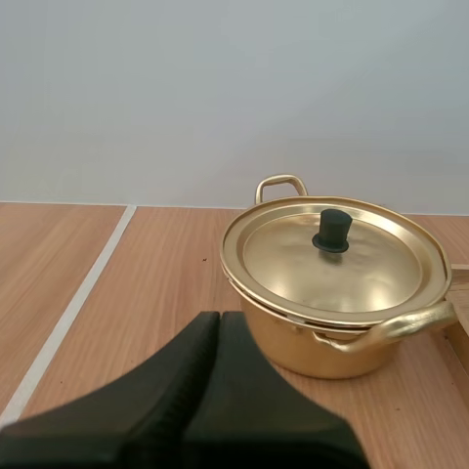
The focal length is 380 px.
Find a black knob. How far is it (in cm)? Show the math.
Pixel: (331, 230)
Opposite edges: (327, 252), (338, 209)
Size in the image = sqrt((338 - 327)**2 + (252 - 209)**2) = 44 px
True size ~ 3.4 cm
Distance = focal length * true size / size in the image = 380 * 3.4 / 44 = 29.4 cm
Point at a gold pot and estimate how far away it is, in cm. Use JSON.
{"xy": [340, 287], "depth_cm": 24.9}
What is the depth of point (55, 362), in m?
0.277
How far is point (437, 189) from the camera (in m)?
0.488
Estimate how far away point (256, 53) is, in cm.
40.1
